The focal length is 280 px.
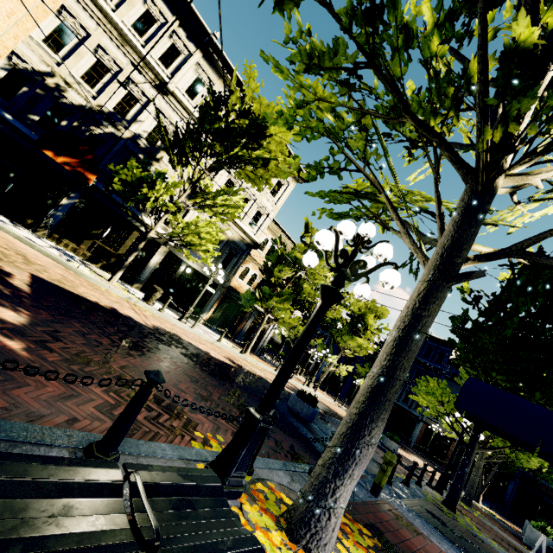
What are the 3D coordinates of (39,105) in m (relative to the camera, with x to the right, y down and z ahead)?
(-10.56, -7.60, 12.31)

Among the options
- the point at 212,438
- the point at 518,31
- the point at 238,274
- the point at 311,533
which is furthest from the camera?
the point at 238,274

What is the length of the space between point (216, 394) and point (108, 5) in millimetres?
18008

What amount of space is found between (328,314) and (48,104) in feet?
67.0

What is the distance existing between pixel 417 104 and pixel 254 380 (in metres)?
11.0

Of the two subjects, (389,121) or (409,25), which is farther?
(389,121)

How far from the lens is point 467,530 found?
8555mm

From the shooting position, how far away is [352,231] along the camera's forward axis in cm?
340

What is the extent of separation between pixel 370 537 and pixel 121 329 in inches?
264

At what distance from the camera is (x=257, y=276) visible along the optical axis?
73.7 feet

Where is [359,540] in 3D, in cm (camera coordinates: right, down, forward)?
(113, 360, 377)

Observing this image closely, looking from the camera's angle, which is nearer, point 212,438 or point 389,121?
point 389,121

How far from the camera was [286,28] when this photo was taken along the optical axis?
3691 millimetres

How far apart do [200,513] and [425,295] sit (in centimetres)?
288

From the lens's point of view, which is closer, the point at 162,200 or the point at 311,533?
the point at 311,533

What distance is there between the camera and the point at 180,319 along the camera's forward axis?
14.4 meters

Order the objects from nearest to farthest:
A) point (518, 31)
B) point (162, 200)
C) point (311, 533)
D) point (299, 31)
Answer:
point (518, 31)
point (311, 533)
point (299, 31)
point (162, 200)

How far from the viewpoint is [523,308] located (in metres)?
6.29

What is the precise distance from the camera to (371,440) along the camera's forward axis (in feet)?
10.3

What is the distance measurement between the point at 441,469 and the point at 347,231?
1392 inches

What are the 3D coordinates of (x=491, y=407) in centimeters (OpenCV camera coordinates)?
(634, 387, 816)

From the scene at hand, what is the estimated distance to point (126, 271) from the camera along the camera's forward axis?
16.2m

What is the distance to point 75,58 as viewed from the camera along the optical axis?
41.2ft
